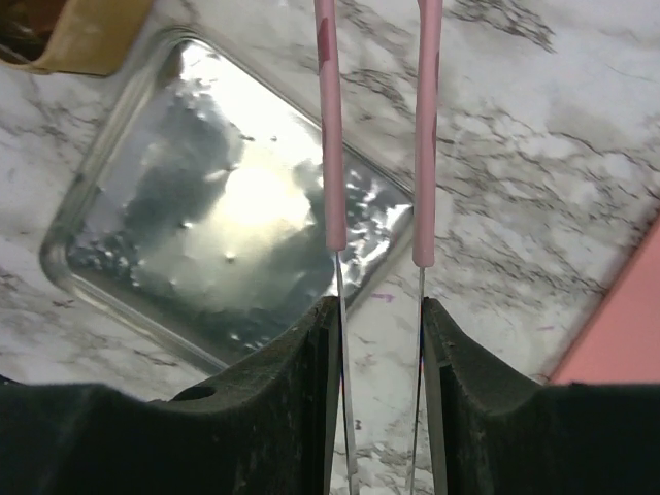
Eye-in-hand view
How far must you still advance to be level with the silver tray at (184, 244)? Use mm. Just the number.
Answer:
105
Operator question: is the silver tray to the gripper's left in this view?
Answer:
yes
